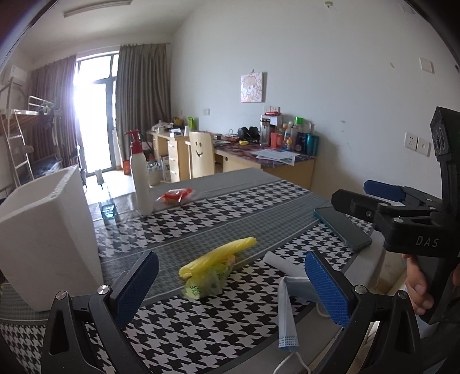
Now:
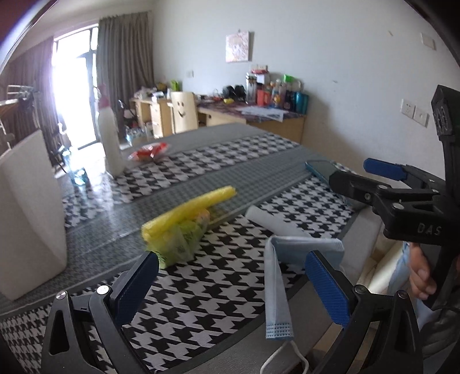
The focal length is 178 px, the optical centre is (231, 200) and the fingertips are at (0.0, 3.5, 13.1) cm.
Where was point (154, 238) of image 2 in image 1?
[195, 276]
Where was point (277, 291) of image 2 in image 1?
[287, 315]
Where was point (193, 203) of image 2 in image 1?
[224, 250]
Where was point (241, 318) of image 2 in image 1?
[259, 336]
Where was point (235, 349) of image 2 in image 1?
[254, 359]
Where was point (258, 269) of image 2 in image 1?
[273, 301]
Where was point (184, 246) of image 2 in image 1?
[216, 283]
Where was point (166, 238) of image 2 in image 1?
[203, 276]
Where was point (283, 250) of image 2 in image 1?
[292, 287]
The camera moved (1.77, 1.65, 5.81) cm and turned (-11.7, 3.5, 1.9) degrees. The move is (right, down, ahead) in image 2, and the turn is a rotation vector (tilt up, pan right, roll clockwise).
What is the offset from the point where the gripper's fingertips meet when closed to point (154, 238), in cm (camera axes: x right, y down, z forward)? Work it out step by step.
Same point in image 1: (195, 276)
Lens distortion: too large to triangulate
Estimated depth: about 15.3 cm
Right of the camera: about -7.2 cm
Down from the camera: about 3.5 cm
From the fingertips = (right, down, depth) - fingertips = (-7.2, 3.5, 15.3) - (0.0, 3.5, 13.1) = (-7.2, 0.0, 2.2) cm
Between the fingers? no
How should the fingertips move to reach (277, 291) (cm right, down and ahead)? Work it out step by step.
Same point in image 1: (287, 315)
Lens distortion: too large to triangulate
Estimated depth: about 11.7 cm
Right of the camera: about 3.4 cm
Down from the camera: about 6.8 cm
From the fingertips = (right, down, depth) - fingertips = (3.4, 6.8, 11.7) - (0.0, 3.5, 13.1) = (3.4, 3.3, -1.4) cm
Between the fingers? no
